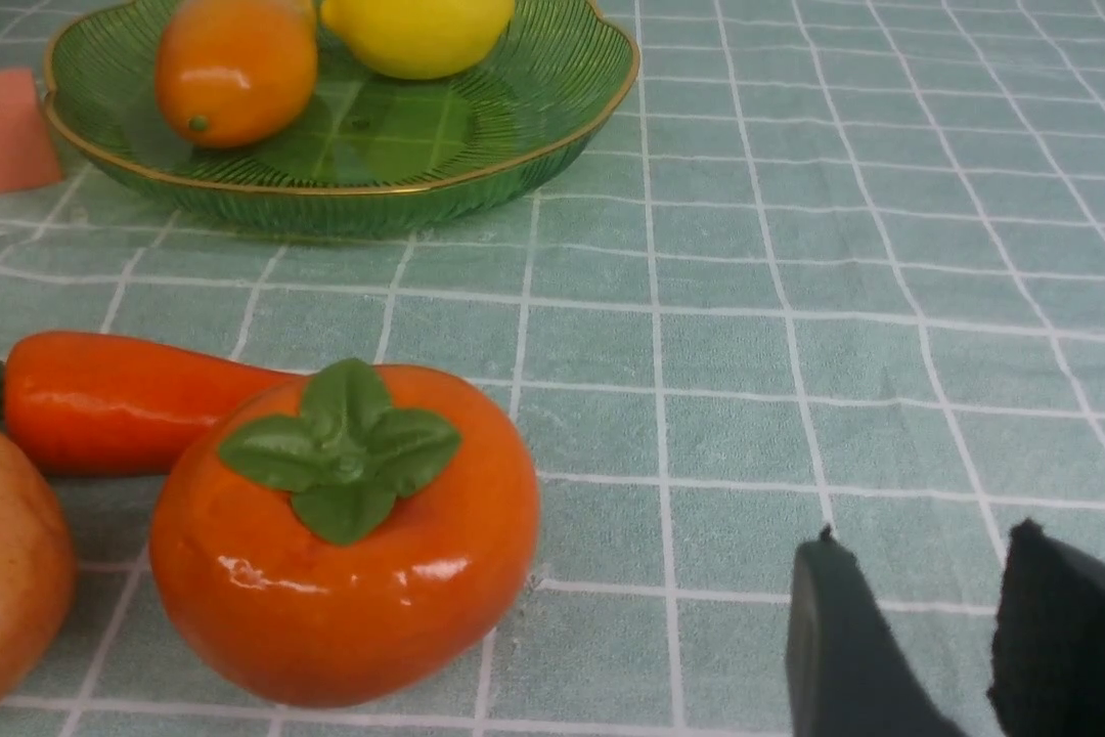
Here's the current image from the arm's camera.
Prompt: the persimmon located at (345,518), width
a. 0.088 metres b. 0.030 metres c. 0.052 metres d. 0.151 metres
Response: a

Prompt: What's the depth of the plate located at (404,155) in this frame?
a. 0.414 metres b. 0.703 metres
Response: a

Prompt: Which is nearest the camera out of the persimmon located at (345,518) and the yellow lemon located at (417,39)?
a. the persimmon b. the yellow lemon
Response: a

